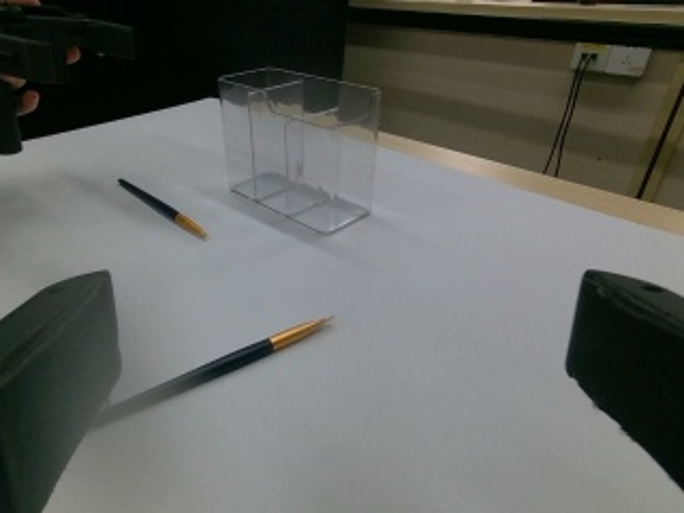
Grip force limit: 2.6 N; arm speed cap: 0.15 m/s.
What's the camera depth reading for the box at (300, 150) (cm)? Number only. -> 33.4
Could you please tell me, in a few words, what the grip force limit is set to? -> 2.6 N
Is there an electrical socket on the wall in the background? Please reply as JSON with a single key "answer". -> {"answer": "yes"}
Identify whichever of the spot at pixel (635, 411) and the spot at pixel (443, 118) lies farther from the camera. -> spot at pixel (443, 118)
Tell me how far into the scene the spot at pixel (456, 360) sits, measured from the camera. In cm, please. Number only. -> 24.9
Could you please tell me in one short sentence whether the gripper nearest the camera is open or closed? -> The gripper is open.
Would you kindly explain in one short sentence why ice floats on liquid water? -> Ice floats because it is less dense than liquid water.
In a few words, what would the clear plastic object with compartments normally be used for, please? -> Holding pens and other stationery
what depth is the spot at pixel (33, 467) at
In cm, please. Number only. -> 5.8
